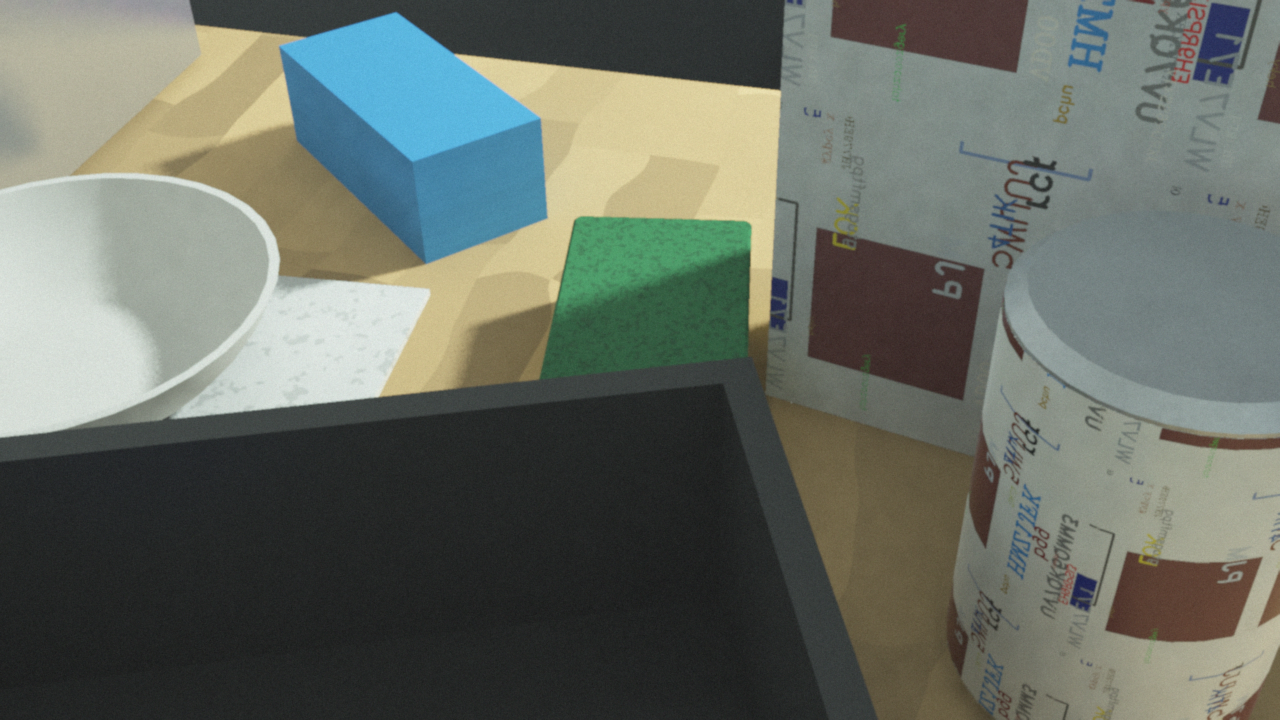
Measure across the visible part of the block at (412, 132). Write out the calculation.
True size ≈ 6.4 cm
Edges: (354, 194), (473, 69)
Size in the image = sqrt((473 - 354)^2 + (194 - 69)^2) = 173 px
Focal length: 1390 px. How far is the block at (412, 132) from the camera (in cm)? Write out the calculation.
Distance from the camera = focal length * true size / size in the image = 1390 * 6.4 / 173 = 51.4 cm
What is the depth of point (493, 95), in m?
0.501
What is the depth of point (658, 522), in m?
0.340
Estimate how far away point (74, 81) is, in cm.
53.3
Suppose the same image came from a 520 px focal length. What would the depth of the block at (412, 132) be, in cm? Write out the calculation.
Distance from the camera = focal length * true size / size in the image = 520 * 6.4 / 173 = 19.2 cm
